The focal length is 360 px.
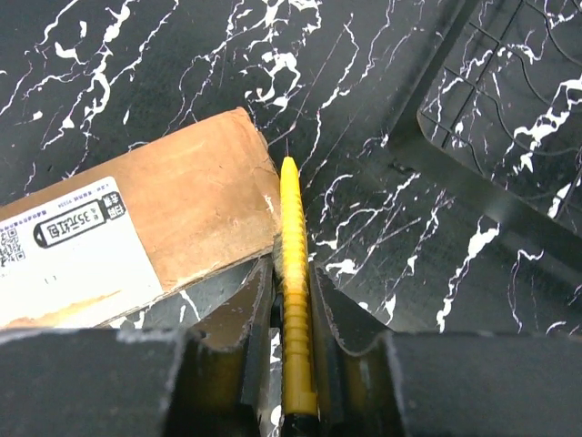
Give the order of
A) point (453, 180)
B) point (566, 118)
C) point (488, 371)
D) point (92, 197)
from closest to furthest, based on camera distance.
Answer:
point (488, 371)
point (92, 197)
point (453, 180)
point (566, 118)

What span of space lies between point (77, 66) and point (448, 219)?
28.4cm

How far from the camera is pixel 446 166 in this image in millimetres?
200

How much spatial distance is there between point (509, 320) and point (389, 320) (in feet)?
0.293

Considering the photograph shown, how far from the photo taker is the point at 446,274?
0.837ft

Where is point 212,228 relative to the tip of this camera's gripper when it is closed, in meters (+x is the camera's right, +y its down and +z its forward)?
(-0.039, -0.016, 0.026)

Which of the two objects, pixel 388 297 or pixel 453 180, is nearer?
pixel 453 180

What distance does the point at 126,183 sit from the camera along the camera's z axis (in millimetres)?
172

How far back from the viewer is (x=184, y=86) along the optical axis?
0.250 meters

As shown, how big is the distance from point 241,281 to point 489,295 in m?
0.179

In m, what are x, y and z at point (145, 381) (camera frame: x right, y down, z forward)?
(-0.013, 0.014, 0.031)

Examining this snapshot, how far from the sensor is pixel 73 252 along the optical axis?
0.167 metres

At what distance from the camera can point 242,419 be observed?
0.066 m

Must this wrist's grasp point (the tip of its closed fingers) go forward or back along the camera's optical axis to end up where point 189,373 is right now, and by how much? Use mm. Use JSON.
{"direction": "back", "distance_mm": 110}

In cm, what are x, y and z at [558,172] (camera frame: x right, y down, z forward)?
(19.8, -3.7, 26.4)

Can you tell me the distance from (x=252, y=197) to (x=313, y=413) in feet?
0.365

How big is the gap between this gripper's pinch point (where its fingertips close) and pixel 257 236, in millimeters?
36

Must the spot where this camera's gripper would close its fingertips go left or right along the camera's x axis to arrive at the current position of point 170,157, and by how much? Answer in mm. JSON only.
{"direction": "left", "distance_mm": 60}

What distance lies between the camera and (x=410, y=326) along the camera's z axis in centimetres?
25.2

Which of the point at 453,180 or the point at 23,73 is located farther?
the point at 23,73

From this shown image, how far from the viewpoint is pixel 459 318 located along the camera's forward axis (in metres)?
0.254

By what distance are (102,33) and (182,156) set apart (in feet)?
0.476

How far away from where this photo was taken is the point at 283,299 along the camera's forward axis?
0.121 meters

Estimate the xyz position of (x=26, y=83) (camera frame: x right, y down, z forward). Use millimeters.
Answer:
(-185, -96, 243)

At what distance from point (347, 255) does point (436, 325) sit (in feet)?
0.266

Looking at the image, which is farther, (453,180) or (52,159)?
(52,159)

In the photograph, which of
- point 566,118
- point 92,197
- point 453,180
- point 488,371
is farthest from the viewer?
point 566,118
